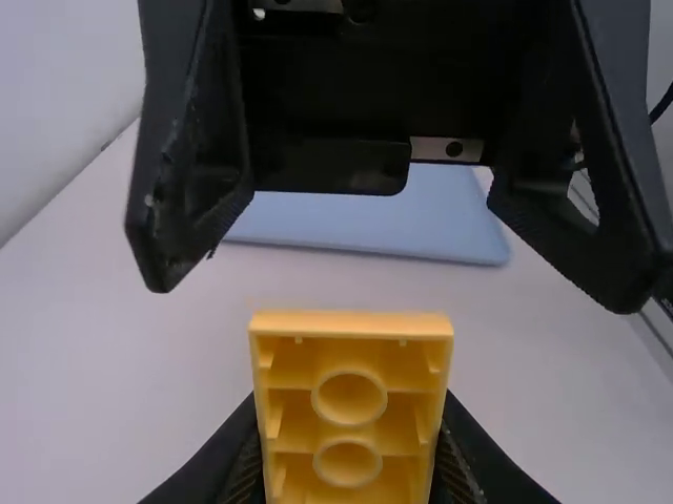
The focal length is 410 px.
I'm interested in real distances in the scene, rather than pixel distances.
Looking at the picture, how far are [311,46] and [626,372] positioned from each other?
0.431 metres

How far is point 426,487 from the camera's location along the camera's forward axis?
0.079 m

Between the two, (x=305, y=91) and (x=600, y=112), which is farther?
(x=305, y=91)

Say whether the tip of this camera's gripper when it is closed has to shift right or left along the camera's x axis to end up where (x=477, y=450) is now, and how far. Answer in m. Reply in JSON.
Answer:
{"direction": "right", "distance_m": 0.020}

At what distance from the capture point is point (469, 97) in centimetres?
12.1

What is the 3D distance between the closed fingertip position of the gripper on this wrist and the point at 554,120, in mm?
85

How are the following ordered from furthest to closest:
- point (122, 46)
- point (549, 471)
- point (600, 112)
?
point (122, 46) > point (549, 471) > point (600, 112)

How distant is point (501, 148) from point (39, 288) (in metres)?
0.425

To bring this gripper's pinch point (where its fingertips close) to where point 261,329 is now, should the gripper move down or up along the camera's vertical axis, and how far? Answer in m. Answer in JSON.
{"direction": "up", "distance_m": 0.023}

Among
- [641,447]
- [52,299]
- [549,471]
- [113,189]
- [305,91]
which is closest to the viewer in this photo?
[305,91]

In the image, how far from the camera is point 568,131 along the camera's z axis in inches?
4.07

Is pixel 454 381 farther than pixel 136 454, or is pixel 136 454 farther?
pixel 454 381

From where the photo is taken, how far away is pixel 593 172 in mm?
75

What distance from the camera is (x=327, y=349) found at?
0.229 feet

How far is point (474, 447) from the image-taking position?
6.3 cm

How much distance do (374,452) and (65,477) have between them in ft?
0.935

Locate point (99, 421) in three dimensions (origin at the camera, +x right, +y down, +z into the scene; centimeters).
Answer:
(-17.7, 11.9, 29.3)

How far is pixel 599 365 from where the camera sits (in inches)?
15.49

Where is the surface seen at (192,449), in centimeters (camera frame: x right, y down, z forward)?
(-10.7, 13.6, 28.5)

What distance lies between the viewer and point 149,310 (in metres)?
0.378

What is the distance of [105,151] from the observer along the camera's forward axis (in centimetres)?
59.1

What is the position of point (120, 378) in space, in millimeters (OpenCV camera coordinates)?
(-177, 97, 321)

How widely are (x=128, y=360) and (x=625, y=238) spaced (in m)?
0.360

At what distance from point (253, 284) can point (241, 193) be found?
1.043 ft

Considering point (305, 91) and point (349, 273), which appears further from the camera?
point (349, 273)

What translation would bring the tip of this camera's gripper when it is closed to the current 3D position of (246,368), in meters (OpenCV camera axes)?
(-0.083, 0.059, 0.248)

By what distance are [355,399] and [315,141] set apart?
8.0 cm
